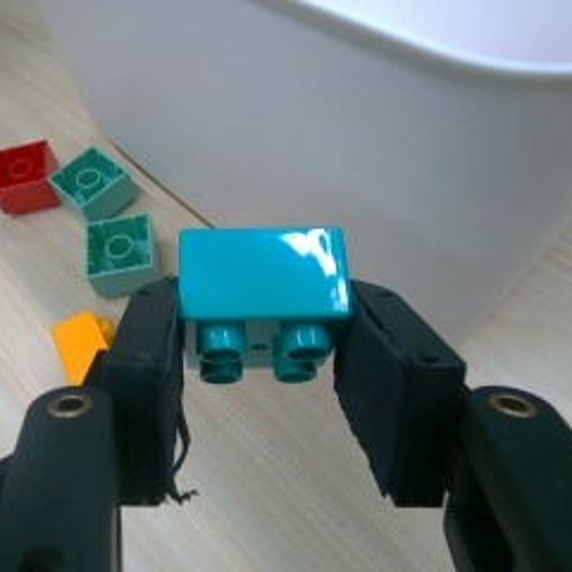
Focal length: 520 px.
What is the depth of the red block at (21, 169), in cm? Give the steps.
Real size ~ 3.9 cm
Opposite edges: (17, 145), (30, 211)
Size in pixels = sqrt((30 - 17)**2 + (211 - 145)**2) = 67 px
Depth = focal length * real size / size in pixels = 520 * 3.9 / 67 = 30.3 cm
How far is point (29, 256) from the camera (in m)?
0.272
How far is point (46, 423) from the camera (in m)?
0.065
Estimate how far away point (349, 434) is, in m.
0.205
